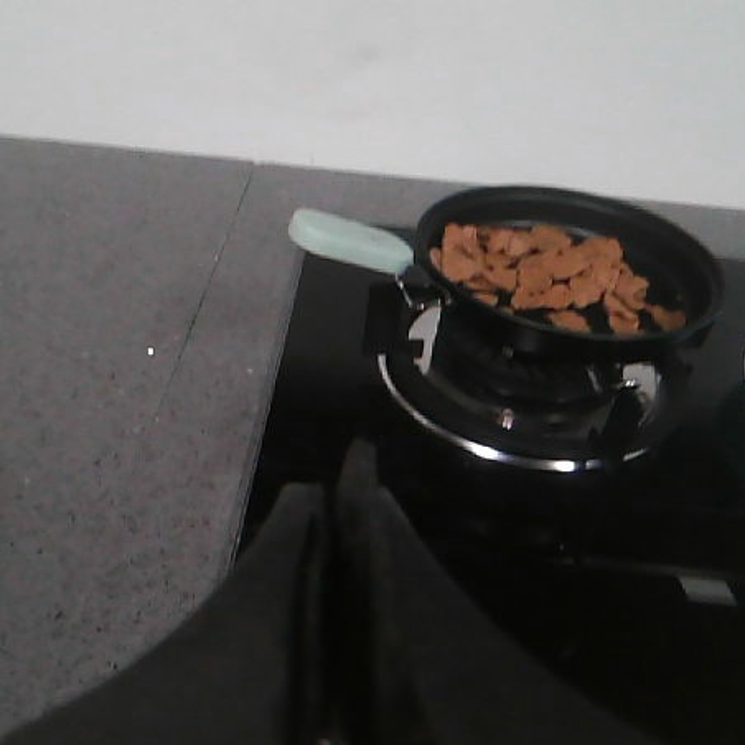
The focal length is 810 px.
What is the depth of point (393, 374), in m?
0.464
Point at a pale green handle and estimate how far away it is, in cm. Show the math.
Pixel: (327, 234)
Endpoints: (289, 224), (413, 259)
Apparent size = √((413 − 289)² + (259 − 224)²) = 129 px
Physical size ≈ 6.2 cm
Depth = focal length × physical size ÷ apparent size = 810 × 6.2 ÷ 129 = 38.9 cm
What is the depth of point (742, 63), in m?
0.639
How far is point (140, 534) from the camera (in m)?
0.380
